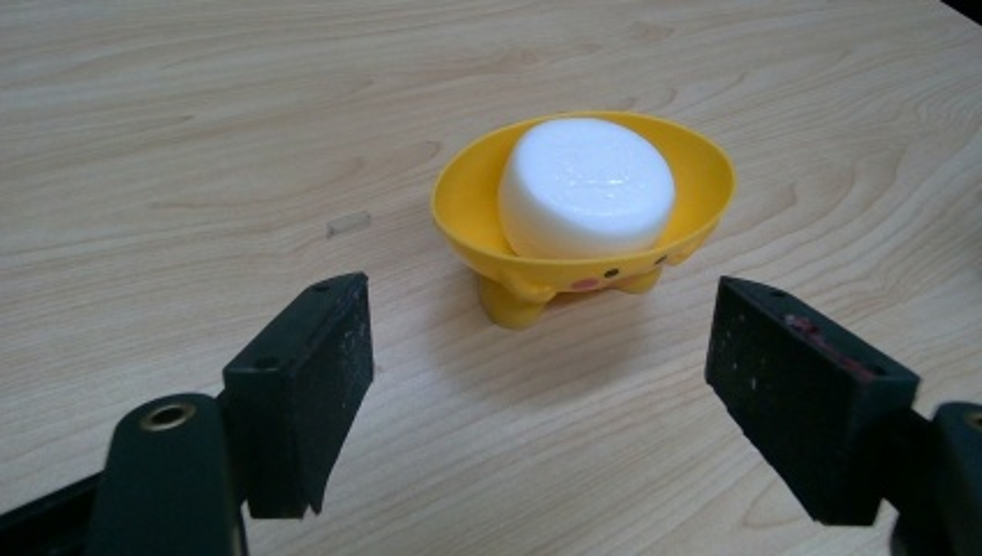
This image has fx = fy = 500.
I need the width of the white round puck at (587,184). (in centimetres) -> 6.5 centimetres
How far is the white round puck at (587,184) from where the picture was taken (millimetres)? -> 181 millimetres
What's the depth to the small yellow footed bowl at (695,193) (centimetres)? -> 21.3 centimetres
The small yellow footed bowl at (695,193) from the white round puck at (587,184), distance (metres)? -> 0.061 metres
